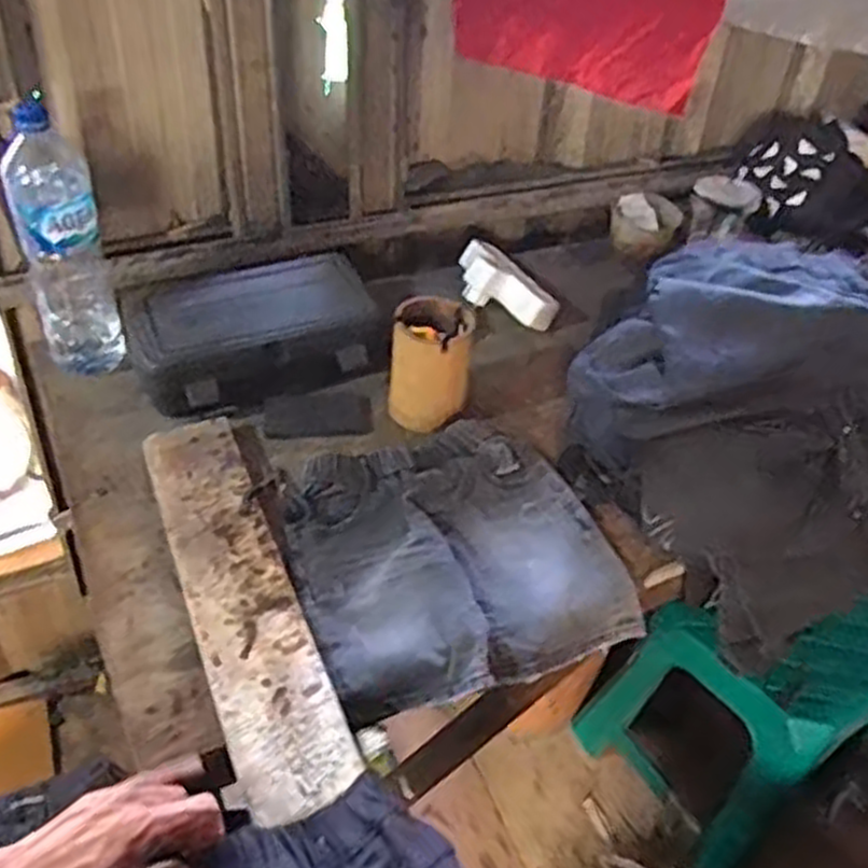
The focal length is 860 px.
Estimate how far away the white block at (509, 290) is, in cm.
121.6
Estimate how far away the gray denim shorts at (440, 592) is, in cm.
89.4
